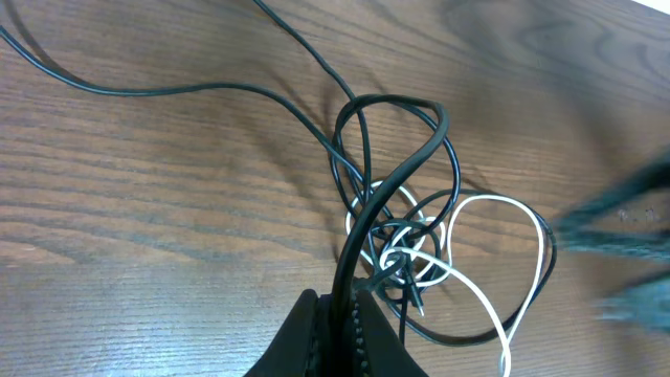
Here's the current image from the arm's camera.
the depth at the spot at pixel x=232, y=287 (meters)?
About 0.249 m.
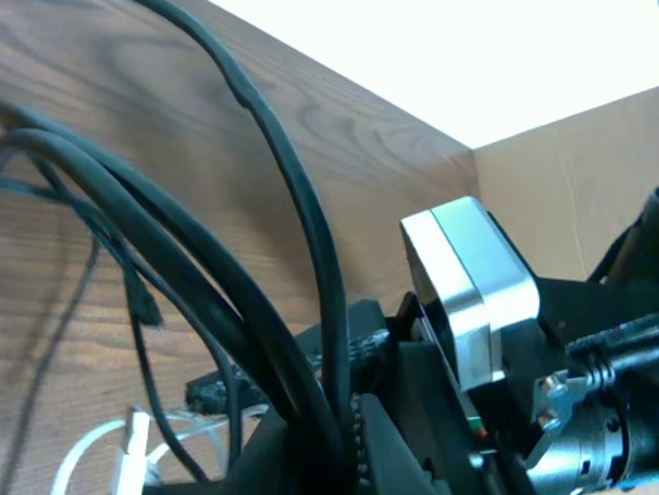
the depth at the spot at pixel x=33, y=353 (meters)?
About 0.303 m.
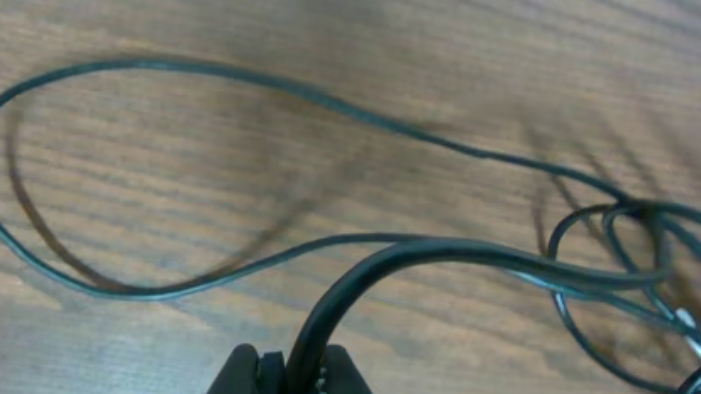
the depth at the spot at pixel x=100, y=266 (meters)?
About 0.255 m.
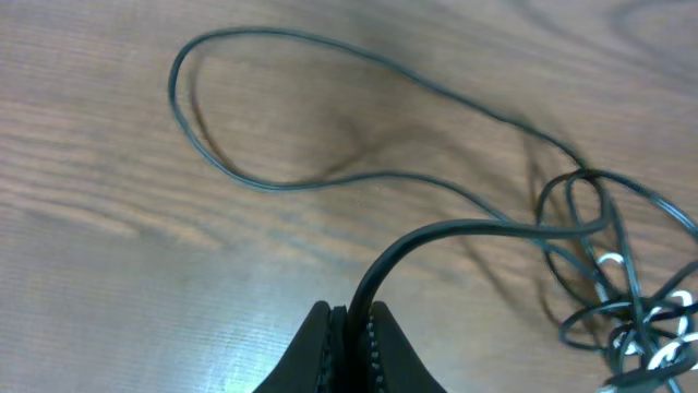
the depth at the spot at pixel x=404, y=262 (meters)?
About 0.267 m.
